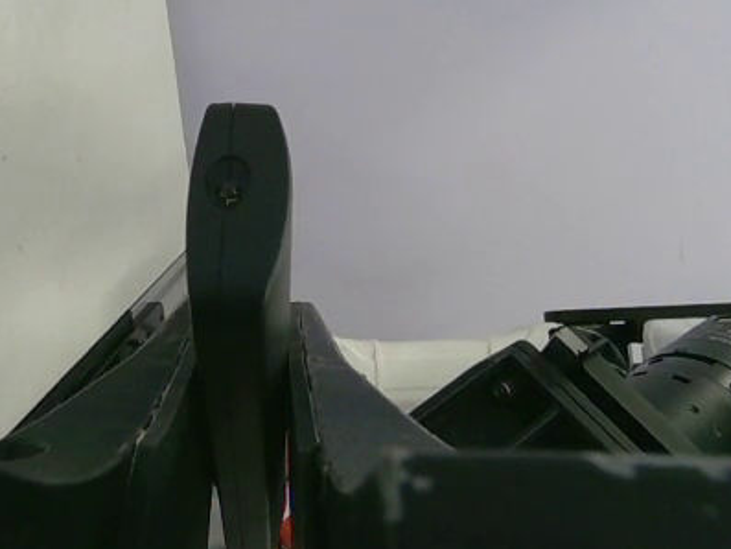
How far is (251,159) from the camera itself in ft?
0.306

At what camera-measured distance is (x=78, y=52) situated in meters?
0.496

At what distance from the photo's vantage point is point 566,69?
2.512 ft

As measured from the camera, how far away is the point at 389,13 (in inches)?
29.37

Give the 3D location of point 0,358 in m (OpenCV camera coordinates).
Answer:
(-0.202, 0.047, 0.383)

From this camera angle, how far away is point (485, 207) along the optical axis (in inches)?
32.10

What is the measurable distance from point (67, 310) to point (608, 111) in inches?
22.98

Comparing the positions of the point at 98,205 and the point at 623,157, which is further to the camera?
the point at 623,157

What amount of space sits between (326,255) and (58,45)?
0.425 meters

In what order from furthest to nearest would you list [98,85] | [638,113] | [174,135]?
[638,113] → [174,135] → [98,85]

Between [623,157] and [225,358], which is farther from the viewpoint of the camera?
[623,157]

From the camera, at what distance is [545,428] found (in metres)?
0.220

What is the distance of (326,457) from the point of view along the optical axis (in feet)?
0.238

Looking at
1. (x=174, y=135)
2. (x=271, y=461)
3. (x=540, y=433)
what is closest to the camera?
(x=271, y=461)

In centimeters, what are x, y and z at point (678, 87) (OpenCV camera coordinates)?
(31.9, -19.3, 77.3)

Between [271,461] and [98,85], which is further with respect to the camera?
[98,85]

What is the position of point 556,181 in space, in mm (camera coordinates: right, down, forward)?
(204, -102, 807)

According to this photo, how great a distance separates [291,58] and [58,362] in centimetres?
43.9

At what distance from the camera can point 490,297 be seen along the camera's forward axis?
85.1cm

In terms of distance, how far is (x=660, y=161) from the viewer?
0.799 metres

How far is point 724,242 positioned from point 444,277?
0.300 meters

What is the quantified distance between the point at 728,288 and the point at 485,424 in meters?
0.721

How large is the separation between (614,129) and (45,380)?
0.620 m
